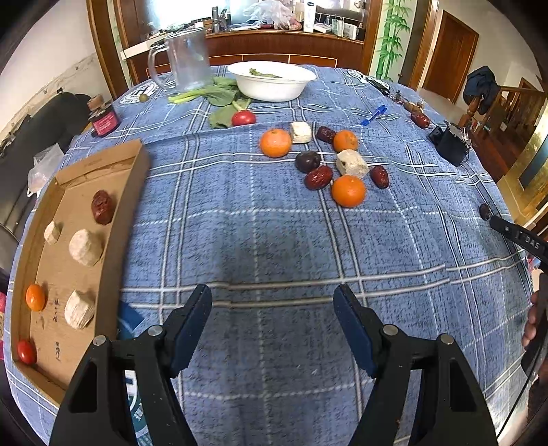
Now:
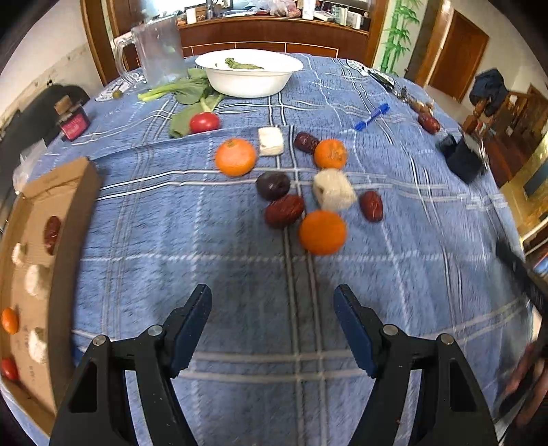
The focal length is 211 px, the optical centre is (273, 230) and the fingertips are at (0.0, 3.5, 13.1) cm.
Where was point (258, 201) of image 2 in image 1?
[298, 173]
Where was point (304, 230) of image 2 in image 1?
[335, 189]
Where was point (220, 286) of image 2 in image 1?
[277, 230]
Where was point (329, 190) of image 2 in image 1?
[350, 163]
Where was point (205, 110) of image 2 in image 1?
[240, 109]
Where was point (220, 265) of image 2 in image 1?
[275, 215]
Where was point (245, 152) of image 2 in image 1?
[284, 138]
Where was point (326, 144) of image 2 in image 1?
[342, 134]
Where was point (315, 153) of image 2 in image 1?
[334, 141]
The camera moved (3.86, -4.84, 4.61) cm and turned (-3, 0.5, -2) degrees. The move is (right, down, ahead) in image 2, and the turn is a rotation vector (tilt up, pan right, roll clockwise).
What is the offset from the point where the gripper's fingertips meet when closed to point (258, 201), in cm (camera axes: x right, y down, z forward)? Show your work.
In image 1: (298, 173)
Lens distortion: small
Without the rotation = (298, 173) rotated by (3, -0.5, 2) degrees = (299, 162)
Shift in x = 299 - 258 = 41 px
Pixels from centre = 299 - 273 = 26 px
Depth = (focal length * move right - pixels from centre * move ahead) / shift = (211 * 3.86 - 26 * 4.61) / 41 = (814.46 - 119.86) / 41 = 694.6 / 41 = 16.9 cm
Right of the camera = (x - centre x) * depth / focal length = (258 - 273) * 16.9 / 211 = -1.2 cm
Down from the camera = (y - centre y) * depth / focal length = (201 - 230) * 16.9 / 211 = -2.3 cm
Offset = (right, down, depth) - fingertips = (-1.2, -2.3, 16.9) - (0.0, 3.5, 13.1) = (-1.2, -5.8, 3.8) cm
Would the fingertips close on that exact spot? no
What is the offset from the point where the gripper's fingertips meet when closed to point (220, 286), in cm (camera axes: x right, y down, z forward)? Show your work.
In image 1: (277, 230)
Lens distortion: small
Without the rotation = (277, 230) rotated by (3, -0.5, 2) degrees = (275, 219)
Shift in y = 219 - 286 = -67 px
Pixels from centre = 219 - 230 = -11 px
Depth = (focal length * move down - pixels from centre * move ahead) / shift = (211 * (-4.84) - (-11) * 4.61) / (-67) = (-1021.24 - (-50.71)) / (-67) = -970.53 / (-67) = 14.5 cm
Right of the camera ~ -3.8 cm
Down from the camera ~ 4.0 cm
Offset = (right, down, depth) - fingertips = (-3.8, 4.0, 14.5) - (0.0, 3.5, 13.1) = (-3.8, 0.5, 1.4) cm
Would the fingertips close on that exact spot? maybe
